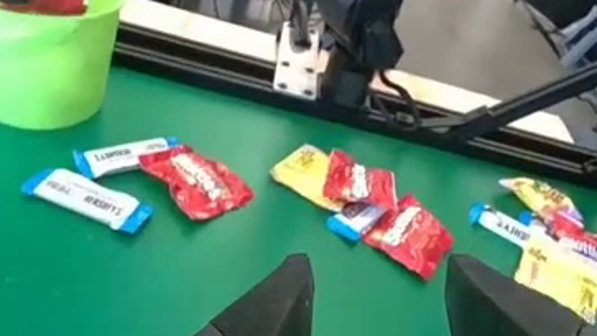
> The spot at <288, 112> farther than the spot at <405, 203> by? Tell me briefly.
92 mm, approximately.
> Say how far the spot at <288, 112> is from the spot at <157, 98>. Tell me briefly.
Around 143 mm.
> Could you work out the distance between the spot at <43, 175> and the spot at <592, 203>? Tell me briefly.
About 599 mm, straight-line.
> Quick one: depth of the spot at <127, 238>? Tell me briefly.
418 mm from the camera.
